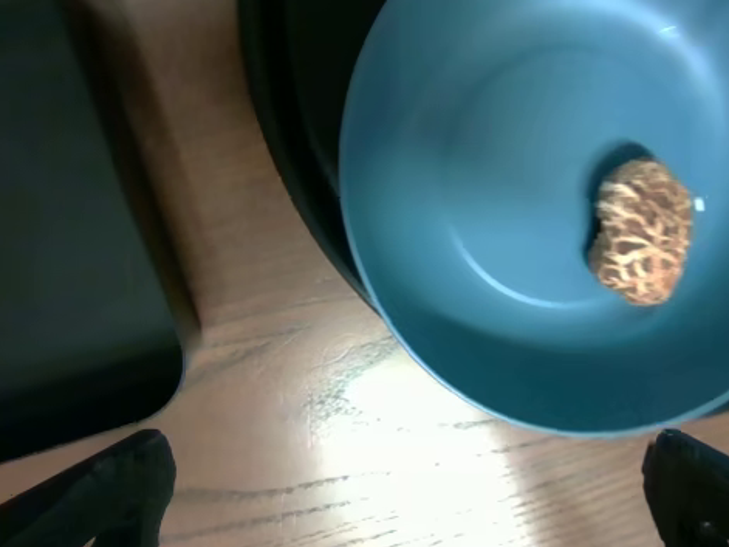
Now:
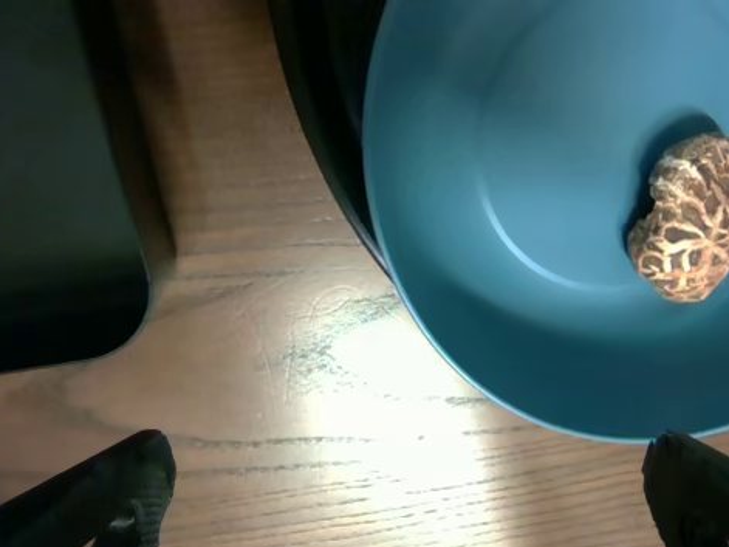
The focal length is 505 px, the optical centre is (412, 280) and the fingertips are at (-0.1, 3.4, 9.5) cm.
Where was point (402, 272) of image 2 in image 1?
[391, 312]
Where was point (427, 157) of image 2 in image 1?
[401, 212]
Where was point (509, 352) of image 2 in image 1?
[500, 371]
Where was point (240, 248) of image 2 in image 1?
[255, 314]
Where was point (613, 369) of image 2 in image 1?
[595, 374]
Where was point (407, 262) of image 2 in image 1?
[395, 303]
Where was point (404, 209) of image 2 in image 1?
[387, 260]
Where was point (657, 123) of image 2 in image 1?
[595, 156]
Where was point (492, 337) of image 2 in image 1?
[483, 359]
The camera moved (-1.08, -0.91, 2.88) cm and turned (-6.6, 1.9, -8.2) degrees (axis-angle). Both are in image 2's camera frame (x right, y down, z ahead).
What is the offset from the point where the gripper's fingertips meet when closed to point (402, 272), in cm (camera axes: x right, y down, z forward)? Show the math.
Same point in image 1: (391, 312)
Lens distortion: small
With the camera's turn undone = (391, 312) rotated by (6.6, -1.9, 8.2) degrees = (374, 249)
Parallax in x = 374 - 402 = -28 px
Pixels from centre = 374 - 412 = -38 px
Depth = (focal length · move right - pixels from centre · move ahead) / parallax = (505 · (-1.08) - (-38) · 2.88) / (-28) = (-545.4 - (-109.44)) / (-28) = -435.96 / (-28) = 15.6 cm
Right of the camera = (x - centre x) · depth / focal length = (402 - 412) · 15.6 / 505 = -0.3 cm
Down from the camera = (y - centre y) · depth / focal length = (272 - 280) · 15.6 / 505 = -0.2 cm
Offset = (right, down, depth) - fingertips = (-0.3, -0.2, 15.6) - (-0.1, 3.4, 9.5) = (-0.2, -3.6, 6.1) cm
Between the fingers? no
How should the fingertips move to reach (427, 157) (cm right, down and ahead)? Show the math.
Same point in image 1: (401, 212)
Lens distortion: small
With the camera's turn undone = (401, 212) rotated by (6.6, -1.9, 8.2) degrees = (398, 150)
Parallax in x = 398 - 427 = -29 px
Pixels from centre = 398 - 412 = -14 px
Depth = (focal length · move right - pixels from centre · move ahead) / parallax = (505 · (-1.08) - (-14) · 2.88) / (-29) = (-545.4 - (-40.32)) / (-29) = -505.08 / (-29) = 17.4 cm
Right of the camera = (x - centre x) · depth / focal length = (427 - 412) · 17.4 / 505 = 0.5 cm
Down from the camera = (y - centre y) · depth / focal length = (157 - 280) · 17.4 / 505 = -4.2 cm
Offset = (right, down, depth) - fingertips = (0.5, -4.2, 17.4) - (-0.1, 3.4, 9.5) = (0.6, -7.6, 7.9) cm
Between the fingers? no
